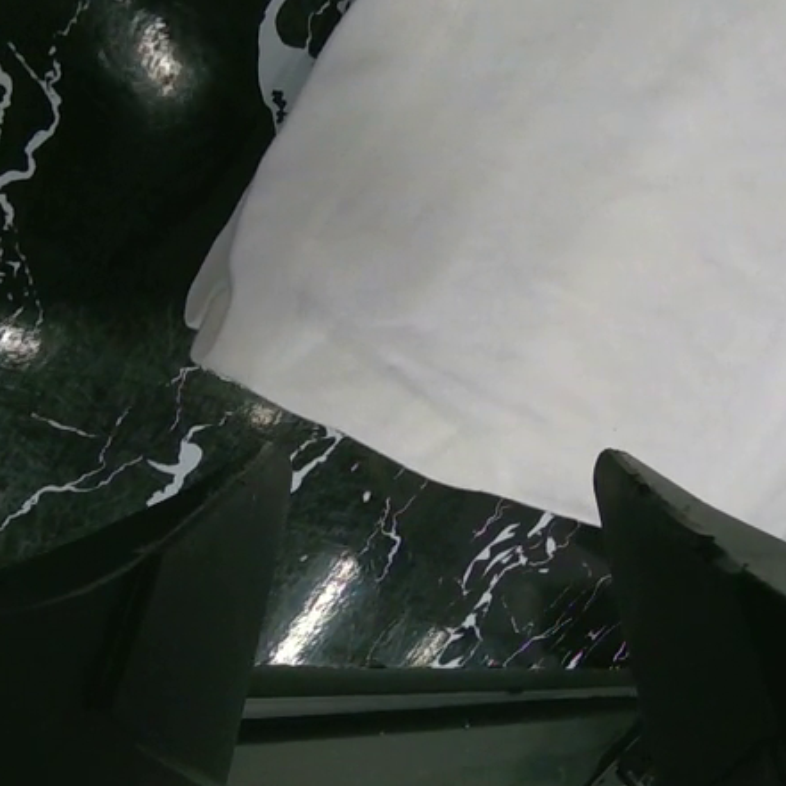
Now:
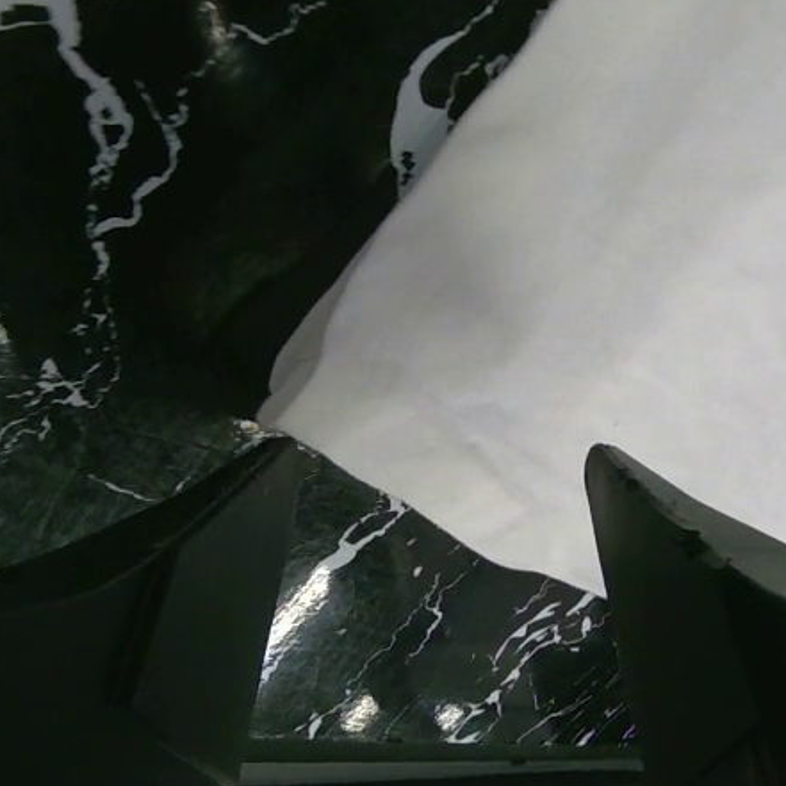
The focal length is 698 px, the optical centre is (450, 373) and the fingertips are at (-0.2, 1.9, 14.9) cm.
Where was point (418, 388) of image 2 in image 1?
[328, 315]
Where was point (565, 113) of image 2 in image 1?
[423, 41]
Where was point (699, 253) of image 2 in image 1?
[588, 168]
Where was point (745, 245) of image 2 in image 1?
[635, 157]
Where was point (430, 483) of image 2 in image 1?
[359, 409]
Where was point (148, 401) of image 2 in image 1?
[75, 340]
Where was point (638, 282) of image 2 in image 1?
[531, 199]
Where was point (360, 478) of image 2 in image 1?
[295, 412]
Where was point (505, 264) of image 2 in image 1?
[391, 190]
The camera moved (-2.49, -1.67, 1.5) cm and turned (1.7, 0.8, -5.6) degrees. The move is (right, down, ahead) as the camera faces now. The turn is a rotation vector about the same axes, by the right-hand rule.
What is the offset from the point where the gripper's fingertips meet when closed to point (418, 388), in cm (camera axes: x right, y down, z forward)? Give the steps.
In image 1: (328, 315)
Lens distortion: small
Corrected for the turn = (328, 315) rotated by (-1.7, -0.8, 5.6) degrees = (323, 324)
Shift in x = 323 - 418 = -95 px
Pixels from centre = 323 - 450 = -127 px
Depth = (focal length × move right - pixels from centre × move ahead) / shift = (698 × (-2.49) - (-127) × 1.5) / (-95) = (-1738.02 - (-190.5)) / (-95) = -1547.52 / (-95) = 16.3 cm
Right of the camera = (x - centre x) × depth / focal length = (418 - 450) × 16.3 / 698 = -0.7 cm
Down from the camera = (y - centre y) × depth / focal length = (388 - 373) × 16.3 / 698 = 0.4 cm
Offset = (right, down, depth) - fingertips = (-0.7, 0.4, 16.3) - (-0.2, 1.9, 14.9) = (-0.5, -1.5, 1.4) cm
Between the fingers? no
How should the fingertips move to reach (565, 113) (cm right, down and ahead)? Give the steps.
In image 1: (423, 41)
Lens distortion: small
Corrected for the turn = (423, 41) rotated by (-1.7, -0.8, 5.6) degrees = (445, 64)
Shift in x = 445 - 565 = -120 px
Pixels from centre = 445 - 450 = -5 px
Depth = (focal length × move right - pixels from centre × move ahead) / shift = (698 × (-2.49) - (-5) × 1.5) / (-120) = (-1738.02 - (-7.5)) / (-120) = -1730.52 / (-120) = 14.4 cm
Right of the camera = (x - centre x) × depth / focal length = (565 - 450) × 14.4 / 698 = 2.4 cm
Down from the camera = (y - centre y) × depth / focal length = (113 - 373) × 14.4 / 698 = -5.4 cm
Offset = (right, down, depth) - fingertips = (2.4, -5.4, 14.4) - (-0.2, 1.9, 14.9) = (2.6, -7.3, -0.5) cm
Between the fingers? no
